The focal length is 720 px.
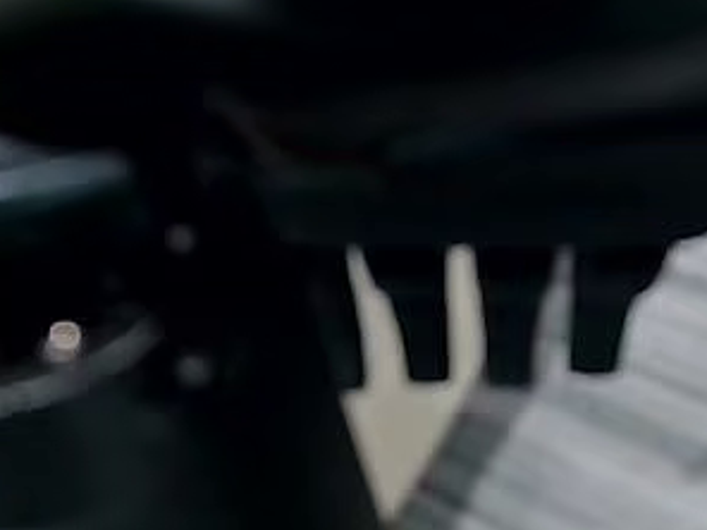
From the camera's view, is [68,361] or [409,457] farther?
[409,457]

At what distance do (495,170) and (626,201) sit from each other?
1.2 cm

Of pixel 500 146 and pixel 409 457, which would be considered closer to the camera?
pixel 500 146

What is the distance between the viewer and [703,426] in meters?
0.572

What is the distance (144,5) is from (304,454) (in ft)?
0.136

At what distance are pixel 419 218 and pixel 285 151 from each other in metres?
0.014

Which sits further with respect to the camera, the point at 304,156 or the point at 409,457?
the point at 409,457

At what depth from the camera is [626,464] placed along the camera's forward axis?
0.585 meters

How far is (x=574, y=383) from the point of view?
0.643 metres

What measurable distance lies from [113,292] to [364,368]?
4.8 cm

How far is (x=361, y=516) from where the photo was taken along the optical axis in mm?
81

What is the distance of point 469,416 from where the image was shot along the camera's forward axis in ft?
2.212

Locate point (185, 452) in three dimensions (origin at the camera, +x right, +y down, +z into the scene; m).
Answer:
(-0.015, 0.017, 0.066)

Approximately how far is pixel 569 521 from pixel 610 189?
1.940 feet

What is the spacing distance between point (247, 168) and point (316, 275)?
0.028 meters

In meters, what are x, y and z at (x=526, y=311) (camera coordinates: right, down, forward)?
(0.026, 0.007, 0.107)

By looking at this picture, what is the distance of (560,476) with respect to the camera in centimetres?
60.7

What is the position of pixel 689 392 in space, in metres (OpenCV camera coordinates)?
(0.295, 0.108, 0.592)

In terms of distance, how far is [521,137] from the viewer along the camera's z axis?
0.058 m

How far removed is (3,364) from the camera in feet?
0.230

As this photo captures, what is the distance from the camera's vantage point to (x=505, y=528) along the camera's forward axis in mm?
606
